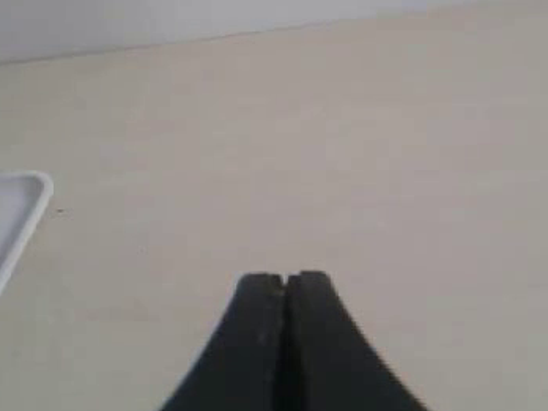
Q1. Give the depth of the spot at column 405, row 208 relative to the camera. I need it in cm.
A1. approx. 44.6 centimeters

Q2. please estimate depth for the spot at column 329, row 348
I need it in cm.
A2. approx. 9.4 centimeters

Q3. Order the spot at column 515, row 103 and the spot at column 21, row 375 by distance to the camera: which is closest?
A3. the spot at column 21, row 375

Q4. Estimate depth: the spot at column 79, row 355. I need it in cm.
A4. approx. 39.3 centimeters

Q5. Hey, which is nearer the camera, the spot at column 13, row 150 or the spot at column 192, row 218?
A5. the spot at column 192, row 218

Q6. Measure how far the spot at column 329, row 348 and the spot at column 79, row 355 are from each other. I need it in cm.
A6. approx. 32.1 centimeters

